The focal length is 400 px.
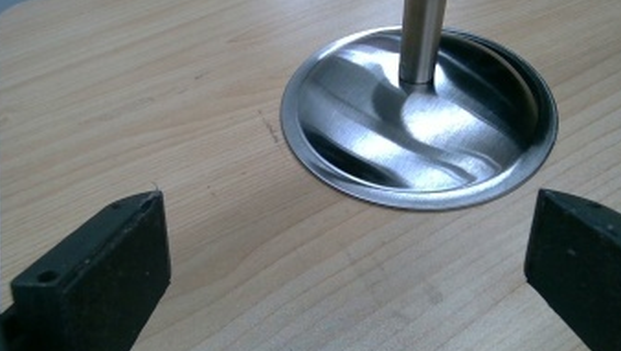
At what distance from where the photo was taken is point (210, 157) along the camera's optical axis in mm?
214

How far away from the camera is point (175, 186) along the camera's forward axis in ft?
0.67

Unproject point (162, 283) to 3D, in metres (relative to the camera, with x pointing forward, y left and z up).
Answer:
(0.087, 0.033, -0.024)

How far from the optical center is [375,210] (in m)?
0.18

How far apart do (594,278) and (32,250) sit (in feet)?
0.72

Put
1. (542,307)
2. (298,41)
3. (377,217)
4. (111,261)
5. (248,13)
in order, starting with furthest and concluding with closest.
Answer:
1. (248,13)
2. (298,41)
3. (377,217)
4. (542,307)
5. (111,261)

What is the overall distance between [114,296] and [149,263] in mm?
12

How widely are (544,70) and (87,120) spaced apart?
0.898ft

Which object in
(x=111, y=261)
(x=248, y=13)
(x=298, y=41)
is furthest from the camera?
(x=248, y=13)

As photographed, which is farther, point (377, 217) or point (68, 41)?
point (68, 41)

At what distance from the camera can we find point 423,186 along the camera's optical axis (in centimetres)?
18.3

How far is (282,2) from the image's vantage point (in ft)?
1.00

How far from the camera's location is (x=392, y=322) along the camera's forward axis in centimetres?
15.0

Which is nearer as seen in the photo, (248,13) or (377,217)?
(377,217)

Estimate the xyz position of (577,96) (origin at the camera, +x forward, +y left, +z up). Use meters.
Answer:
(0.214, -0.142, 0.042)

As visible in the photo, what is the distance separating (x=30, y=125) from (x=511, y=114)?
28.2 cm

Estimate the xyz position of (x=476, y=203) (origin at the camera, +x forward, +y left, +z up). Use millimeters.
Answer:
(177, -74, -12)

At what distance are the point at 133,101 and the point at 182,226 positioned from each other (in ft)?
0.36

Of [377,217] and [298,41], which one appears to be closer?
[377,217]

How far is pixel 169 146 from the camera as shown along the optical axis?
22.2cm

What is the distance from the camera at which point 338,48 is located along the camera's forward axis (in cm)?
25.2

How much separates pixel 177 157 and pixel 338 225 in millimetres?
99

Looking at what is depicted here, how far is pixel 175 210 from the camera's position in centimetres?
19.4
